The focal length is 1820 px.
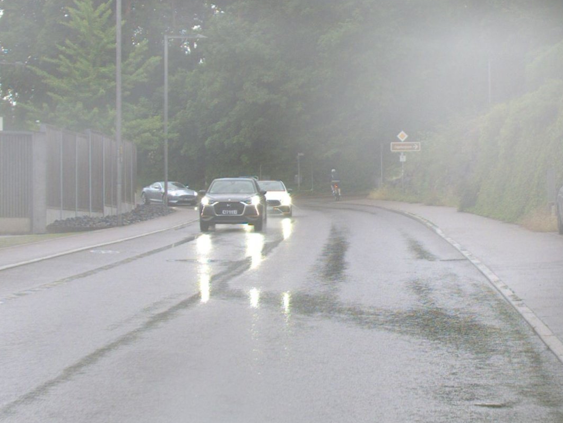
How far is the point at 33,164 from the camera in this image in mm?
53453

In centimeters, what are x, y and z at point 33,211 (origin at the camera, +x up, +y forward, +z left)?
(-1, 5351, 730)

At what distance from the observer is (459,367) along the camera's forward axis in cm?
1478

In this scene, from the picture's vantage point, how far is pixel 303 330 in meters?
18.5

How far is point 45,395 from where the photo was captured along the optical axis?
1266cm

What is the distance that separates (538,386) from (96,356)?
379 cm

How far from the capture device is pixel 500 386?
13743 millimetres

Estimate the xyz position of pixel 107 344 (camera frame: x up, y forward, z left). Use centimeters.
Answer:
(-119, 1647, 157)

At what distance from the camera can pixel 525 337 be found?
1767 centimetres

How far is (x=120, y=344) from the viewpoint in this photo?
16564 mm

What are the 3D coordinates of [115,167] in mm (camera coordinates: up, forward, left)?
(1512, 62506, 5697)

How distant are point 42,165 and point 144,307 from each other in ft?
109

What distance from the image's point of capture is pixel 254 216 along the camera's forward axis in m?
52.1

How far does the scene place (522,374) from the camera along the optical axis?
47.6ft
